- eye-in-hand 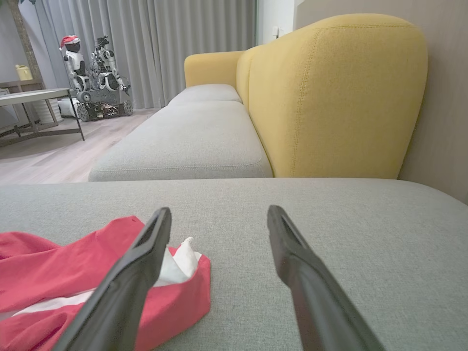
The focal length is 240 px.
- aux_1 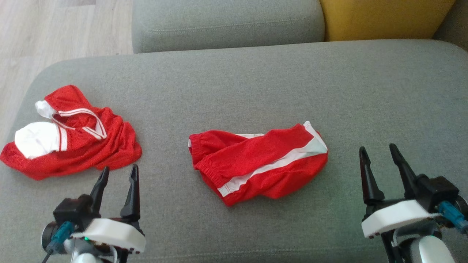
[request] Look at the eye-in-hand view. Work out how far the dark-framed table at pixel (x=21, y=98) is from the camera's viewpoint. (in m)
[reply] 1.746 metres
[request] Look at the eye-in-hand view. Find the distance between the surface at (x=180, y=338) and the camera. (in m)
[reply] 0.203 metres
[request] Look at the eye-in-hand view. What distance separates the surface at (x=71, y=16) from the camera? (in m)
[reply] 3.234 metres
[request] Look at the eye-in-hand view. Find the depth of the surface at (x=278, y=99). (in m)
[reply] 0.706 metres
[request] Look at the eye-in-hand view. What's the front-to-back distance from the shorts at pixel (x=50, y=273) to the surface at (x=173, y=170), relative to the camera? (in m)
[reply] 0.466 metres
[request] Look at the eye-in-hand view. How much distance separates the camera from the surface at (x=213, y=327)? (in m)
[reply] 0.212 metres
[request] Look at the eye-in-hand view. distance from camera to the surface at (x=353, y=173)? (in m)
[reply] 0.641 metres
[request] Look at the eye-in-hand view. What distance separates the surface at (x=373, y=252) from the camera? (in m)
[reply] 0.298 metres
